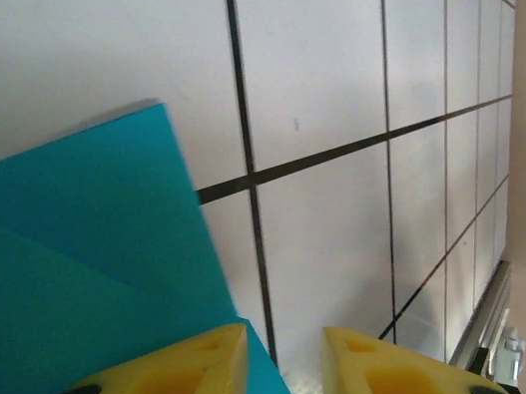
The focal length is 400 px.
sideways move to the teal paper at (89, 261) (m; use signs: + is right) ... -0.037
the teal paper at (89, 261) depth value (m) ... 0.075
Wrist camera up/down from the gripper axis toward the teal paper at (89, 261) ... up
